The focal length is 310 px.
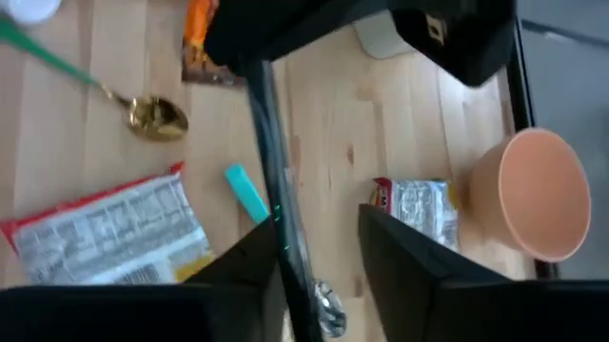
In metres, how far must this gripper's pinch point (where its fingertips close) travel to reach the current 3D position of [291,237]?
0.04

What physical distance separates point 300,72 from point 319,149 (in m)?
0.09

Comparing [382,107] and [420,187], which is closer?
[420,187]

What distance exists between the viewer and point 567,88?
1978 mm

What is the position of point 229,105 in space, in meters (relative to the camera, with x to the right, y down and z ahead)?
(-0.074, -0.064, 0.317)

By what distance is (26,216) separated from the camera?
0.25 meters

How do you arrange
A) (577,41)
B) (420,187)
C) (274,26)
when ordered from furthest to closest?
1. (577,41)
2. (420,187)
3. (274,26)

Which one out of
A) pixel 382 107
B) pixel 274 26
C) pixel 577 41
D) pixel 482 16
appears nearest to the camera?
pixel 274 26

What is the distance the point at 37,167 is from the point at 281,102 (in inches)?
8.80

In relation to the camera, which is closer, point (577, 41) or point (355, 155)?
point (355, 155)

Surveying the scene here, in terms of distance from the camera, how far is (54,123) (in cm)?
26.2

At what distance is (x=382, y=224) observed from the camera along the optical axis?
86 mm

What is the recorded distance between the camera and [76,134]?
10.48 inches

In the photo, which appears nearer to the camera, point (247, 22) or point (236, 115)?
point (247, 22)

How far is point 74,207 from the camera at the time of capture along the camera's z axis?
0.24 m

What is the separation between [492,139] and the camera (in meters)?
0.44

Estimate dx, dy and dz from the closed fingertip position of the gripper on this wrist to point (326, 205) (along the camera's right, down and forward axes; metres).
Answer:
(0.016, 0.021, 0.227)

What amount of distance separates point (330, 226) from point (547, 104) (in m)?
2.19

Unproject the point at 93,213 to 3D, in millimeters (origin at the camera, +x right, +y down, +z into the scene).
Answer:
(-163, 35, 241)

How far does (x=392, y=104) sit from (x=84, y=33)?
0.33 meters

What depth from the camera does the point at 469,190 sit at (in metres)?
0.41

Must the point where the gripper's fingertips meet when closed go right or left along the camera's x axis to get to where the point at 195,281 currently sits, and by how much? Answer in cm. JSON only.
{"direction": "left", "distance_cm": 3.1}

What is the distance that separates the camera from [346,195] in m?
0.35

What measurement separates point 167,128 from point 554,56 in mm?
2544

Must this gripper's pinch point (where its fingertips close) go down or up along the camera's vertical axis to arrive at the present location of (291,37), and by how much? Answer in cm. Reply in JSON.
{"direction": "up", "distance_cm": 6.0}

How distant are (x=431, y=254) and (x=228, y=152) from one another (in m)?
0.26

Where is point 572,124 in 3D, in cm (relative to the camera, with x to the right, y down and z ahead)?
(169.8, -27.6, 193.4)
